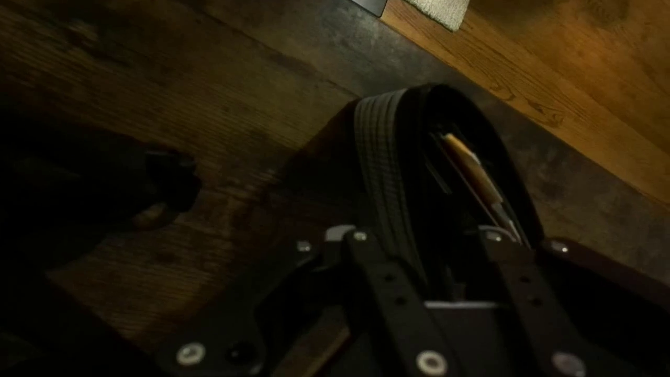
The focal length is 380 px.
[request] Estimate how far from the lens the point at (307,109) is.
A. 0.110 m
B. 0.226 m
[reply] B.
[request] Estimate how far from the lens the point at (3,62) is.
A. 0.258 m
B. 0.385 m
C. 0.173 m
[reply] C.
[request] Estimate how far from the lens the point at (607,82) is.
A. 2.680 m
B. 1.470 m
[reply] B.
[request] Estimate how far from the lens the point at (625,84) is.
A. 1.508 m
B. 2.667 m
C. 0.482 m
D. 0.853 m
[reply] A.
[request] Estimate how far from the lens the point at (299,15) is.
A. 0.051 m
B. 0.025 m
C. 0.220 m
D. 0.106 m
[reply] C.
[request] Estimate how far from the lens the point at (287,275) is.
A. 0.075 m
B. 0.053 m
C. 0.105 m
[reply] C.
